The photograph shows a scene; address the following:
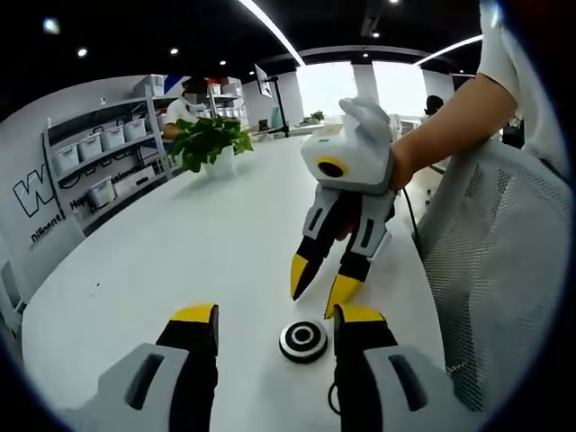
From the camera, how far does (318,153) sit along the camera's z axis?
0.144 m

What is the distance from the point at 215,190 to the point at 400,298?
0.622m

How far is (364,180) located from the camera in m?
0.149

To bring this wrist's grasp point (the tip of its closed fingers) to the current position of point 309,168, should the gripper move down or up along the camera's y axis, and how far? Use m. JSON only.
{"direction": "up", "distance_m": 0.108}

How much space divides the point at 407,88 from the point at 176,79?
583.7cm

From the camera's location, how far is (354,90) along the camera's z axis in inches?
165.02

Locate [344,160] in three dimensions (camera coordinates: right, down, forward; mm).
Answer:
(46, -47, 139)

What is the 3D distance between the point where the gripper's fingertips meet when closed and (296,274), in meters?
0.081

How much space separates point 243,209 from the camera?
0.447 meters

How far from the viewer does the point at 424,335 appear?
0.126 meters

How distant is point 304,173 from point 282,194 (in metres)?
0.179

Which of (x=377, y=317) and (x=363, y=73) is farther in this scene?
(x=363, y=73)

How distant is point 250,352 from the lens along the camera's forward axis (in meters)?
0.153

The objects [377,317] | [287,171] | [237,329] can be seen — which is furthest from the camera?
[287,171]

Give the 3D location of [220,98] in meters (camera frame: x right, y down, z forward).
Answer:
(-1.343, -2.517, 3.162)

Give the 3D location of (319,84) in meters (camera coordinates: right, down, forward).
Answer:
(0.957, -3.897, 4.346)

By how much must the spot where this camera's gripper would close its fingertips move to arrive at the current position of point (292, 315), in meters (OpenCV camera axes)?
(0.004, 0.043, 0.072)

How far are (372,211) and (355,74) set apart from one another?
19.514 feet

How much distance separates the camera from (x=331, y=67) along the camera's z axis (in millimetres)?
3986

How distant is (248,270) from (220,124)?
649 mm

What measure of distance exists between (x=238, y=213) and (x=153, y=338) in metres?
0.322

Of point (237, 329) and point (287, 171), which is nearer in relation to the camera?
point (237, 329)

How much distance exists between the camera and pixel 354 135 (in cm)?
12.9

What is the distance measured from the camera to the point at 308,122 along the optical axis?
4.047m

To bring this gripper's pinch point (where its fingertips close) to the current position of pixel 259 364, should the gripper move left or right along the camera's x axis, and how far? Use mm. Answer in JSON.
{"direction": "left", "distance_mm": 28}

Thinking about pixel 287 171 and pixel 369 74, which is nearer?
pixel 287 171

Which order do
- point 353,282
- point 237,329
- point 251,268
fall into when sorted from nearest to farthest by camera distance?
point 353,282 → point 237,329 → point 251,268
